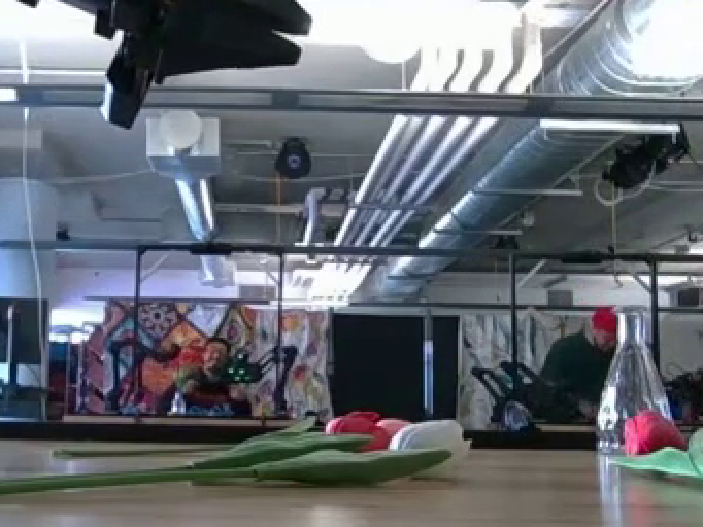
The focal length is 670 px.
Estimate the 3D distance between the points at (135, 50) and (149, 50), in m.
0.009
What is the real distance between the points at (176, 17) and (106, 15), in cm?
4.0
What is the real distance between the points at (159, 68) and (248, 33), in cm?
5.2
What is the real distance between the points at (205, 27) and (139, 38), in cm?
3.6
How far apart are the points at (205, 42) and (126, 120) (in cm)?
7.3
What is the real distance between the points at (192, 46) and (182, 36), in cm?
0.9
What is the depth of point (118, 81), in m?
0.383
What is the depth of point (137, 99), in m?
0.388
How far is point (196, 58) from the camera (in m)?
0.359
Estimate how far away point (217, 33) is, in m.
0.361
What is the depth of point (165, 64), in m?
0.360
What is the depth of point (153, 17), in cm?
35.9
